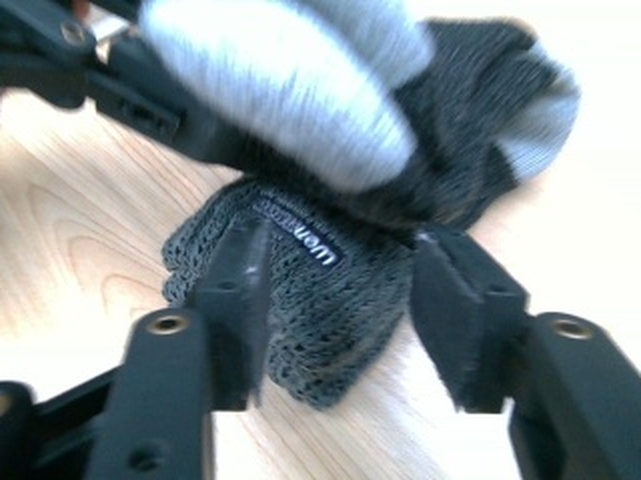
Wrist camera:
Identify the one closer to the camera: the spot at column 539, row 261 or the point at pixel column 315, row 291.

the point at pixel column 315, row 291

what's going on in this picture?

black gripper jaws are over a dark grey knitted item with a small label, lying on a light wood-grain surface with some paler grey fabric beside it.

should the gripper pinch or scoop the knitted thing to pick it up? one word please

pinch

